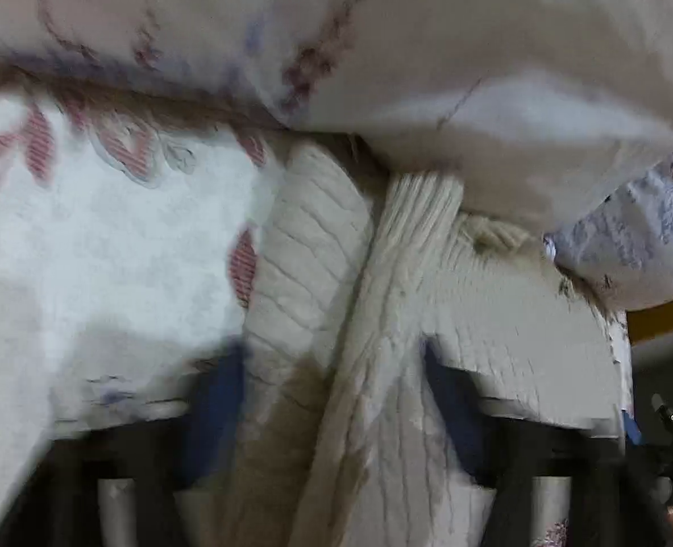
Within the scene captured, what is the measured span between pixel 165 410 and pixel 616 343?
0.559m

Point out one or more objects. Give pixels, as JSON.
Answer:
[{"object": "pillow", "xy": [393, 27]}]

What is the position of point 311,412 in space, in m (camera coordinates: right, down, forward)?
(-0.008, 0.045, 0.107)

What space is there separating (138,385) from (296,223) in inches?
2.80

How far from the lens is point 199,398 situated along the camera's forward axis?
79 millimetres

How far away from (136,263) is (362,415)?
8.0 cm

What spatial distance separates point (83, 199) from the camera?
0.269ft

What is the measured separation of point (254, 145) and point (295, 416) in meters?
0.095

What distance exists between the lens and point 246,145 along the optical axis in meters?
0.118

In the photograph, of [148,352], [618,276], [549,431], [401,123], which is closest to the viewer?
[549,431]

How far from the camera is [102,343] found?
0.262 ft

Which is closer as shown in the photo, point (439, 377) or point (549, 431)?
point (549, 431)

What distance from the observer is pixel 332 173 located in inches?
4.79

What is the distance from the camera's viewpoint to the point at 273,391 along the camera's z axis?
0.101 m

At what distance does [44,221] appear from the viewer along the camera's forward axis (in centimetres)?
7.3

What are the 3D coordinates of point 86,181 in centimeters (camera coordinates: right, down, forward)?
(-7.5, -2.7, 8.3)

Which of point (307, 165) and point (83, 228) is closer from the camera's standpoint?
point (83, 228)

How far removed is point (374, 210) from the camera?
0.137 meters
